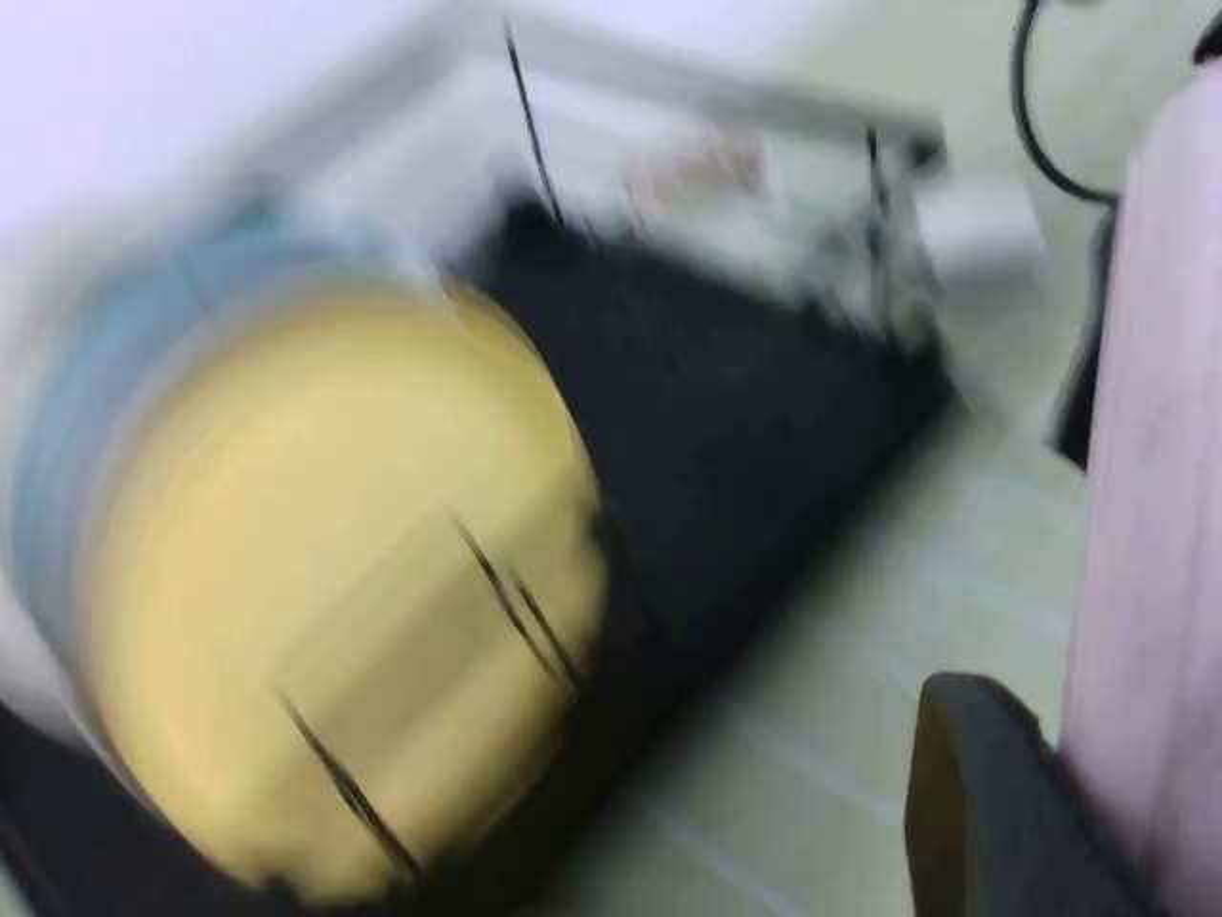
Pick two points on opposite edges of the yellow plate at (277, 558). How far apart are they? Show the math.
True size ≈ 18.6 cm
Edges: (214, 361), (486, 828)
Size in the image = √((486 - 214)² + (828 - 361)²) = 540 px
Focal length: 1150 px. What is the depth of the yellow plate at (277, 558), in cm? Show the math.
Depth = focal length × true size / size in the image = 1150 × 18.6 / 540 = 39.6 cm
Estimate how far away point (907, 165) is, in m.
0.67
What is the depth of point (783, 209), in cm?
69.5
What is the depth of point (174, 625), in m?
0.35
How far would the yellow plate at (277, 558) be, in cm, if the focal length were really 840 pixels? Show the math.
Depth = focal length × true size / size in the image = 840 × 18.6 / 540 = 28.9 cm
